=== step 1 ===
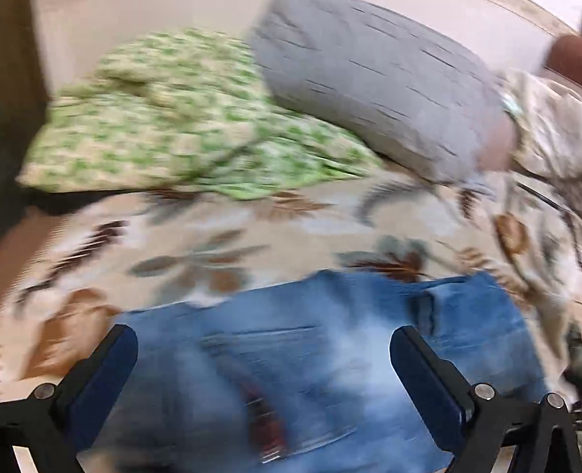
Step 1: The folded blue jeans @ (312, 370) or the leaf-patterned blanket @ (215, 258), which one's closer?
The folded blue jeans.
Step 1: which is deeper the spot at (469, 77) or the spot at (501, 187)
The spot at (501, 187).
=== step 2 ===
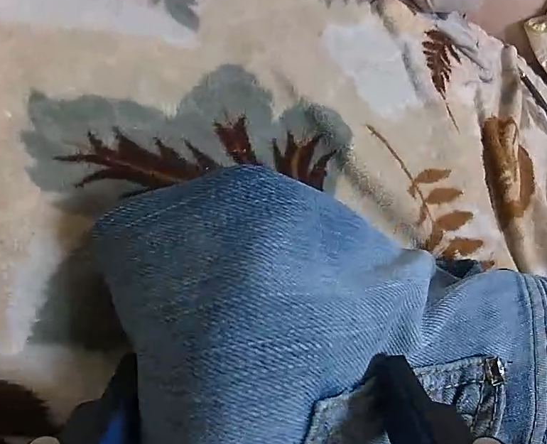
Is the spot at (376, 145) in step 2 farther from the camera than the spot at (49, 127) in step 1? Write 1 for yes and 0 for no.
0
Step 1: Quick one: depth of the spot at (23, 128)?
About 25.0 inches.
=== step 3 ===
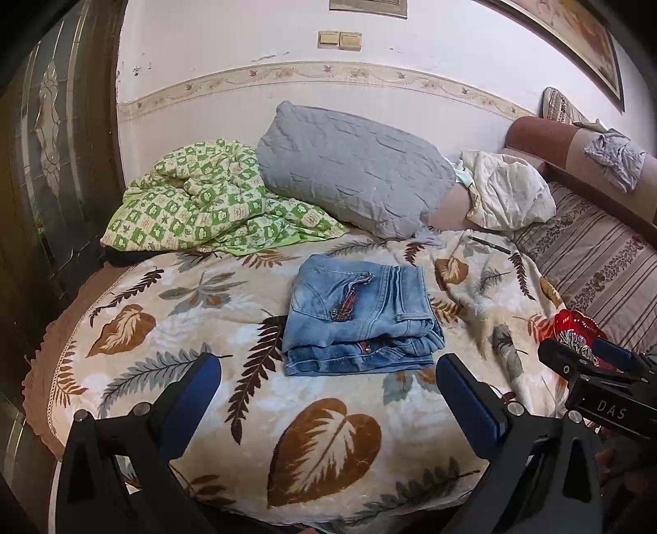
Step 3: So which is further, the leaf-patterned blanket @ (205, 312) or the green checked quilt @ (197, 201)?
The green checked quilt.
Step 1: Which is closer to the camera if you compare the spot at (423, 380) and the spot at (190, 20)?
The spot at (423, 380).
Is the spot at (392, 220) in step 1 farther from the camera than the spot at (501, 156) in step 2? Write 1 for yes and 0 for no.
1
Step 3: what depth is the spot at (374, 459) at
About 9.2 inches.
